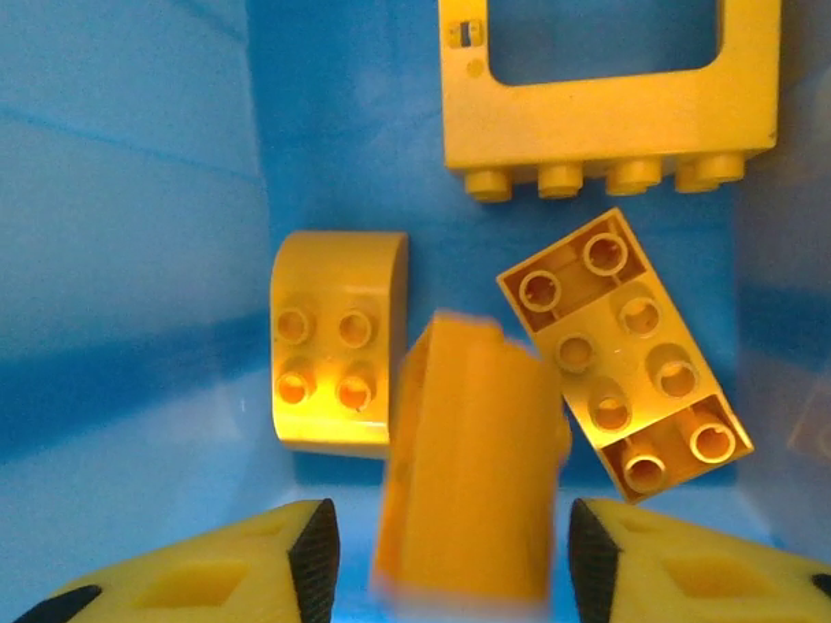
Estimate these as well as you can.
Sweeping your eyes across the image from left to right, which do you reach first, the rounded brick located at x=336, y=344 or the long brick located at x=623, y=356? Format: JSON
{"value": "the rounded brick"}
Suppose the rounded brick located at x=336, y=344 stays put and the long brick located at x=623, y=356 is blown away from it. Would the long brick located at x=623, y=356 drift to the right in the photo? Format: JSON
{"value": "yes"}
